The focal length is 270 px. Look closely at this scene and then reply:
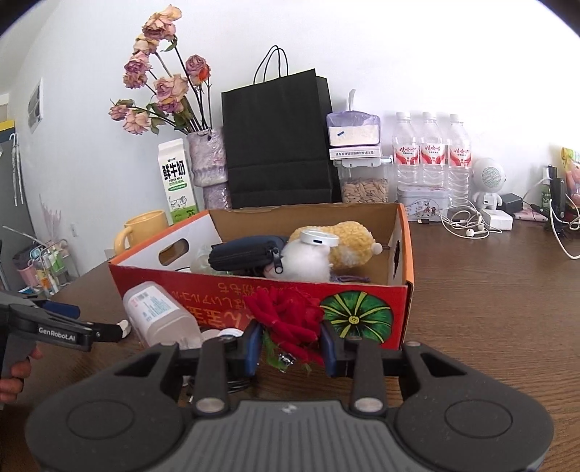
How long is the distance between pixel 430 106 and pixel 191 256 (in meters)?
0.592

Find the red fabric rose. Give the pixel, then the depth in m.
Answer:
(286, 320), 0.128 m

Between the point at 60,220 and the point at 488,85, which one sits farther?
the point at 60,220

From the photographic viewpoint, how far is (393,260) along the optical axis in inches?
11.66

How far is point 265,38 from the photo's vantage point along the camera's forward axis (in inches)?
20.74

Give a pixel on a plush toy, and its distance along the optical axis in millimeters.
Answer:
(348, 243), 288 millimeters

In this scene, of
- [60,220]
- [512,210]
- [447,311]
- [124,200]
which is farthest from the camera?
[60,220]

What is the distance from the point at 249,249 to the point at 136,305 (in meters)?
0.114

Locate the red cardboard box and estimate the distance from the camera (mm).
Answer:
(363, 312), 179 mm

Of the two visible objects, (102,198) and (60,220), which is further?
(60,220)

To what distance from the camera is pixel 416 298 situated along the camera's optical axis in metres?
0.266

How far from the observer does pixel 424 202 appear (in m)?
0.468

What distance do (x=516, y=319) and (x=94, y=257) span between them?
5.740 feet

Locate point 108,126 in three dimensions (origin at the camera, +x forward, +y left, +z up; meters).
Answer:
(0.839, 0.770, 0.574)

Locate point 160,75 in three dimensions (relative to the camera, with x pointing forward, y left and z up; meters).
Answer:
(0.659, 0.436, 0.620)

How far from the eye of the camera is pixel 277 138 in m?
0.546

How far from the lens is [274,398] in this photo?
178mm

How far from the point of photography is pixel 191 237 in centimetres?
41.7

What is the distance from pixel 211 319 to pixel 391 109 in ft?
1.896

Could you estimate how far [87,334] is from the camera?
0.169 metres

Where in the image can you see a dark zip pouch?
(243, 252)
